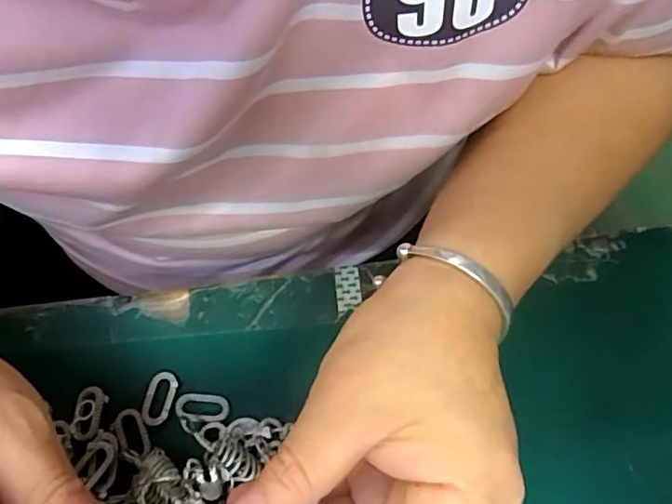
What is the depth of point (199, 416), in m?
0.257
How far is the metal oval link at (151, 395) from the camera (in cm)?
26.1
